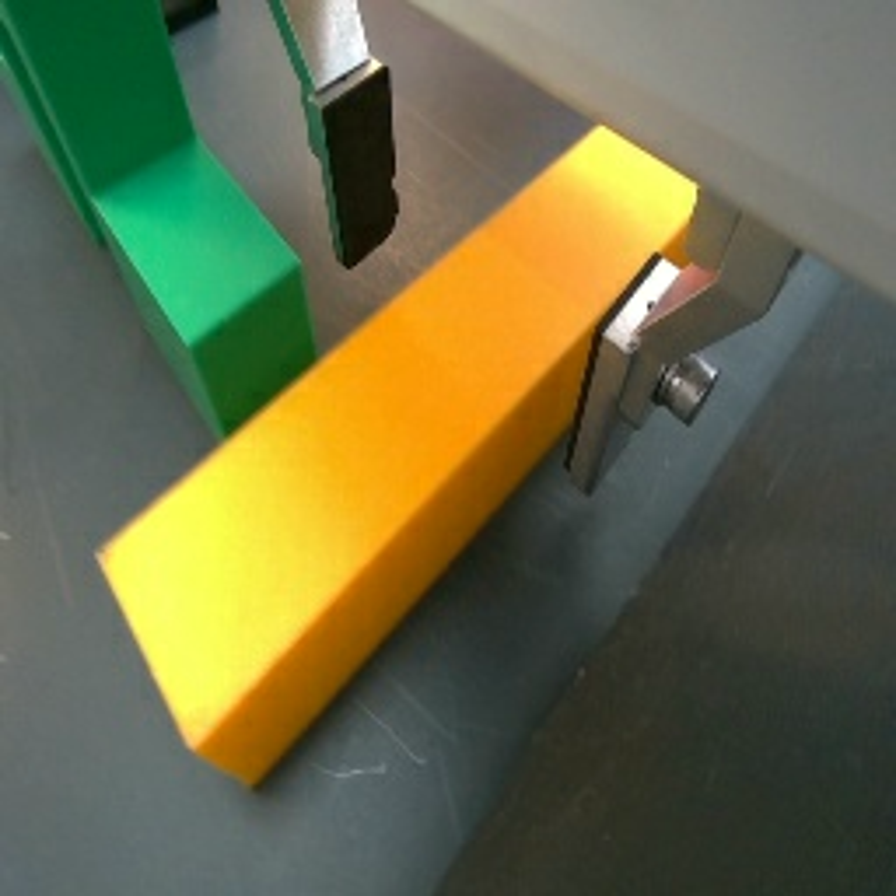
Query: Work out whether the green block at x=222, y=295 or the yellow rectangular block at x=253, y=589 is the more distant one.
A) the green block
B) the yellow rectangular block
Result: A) the green block
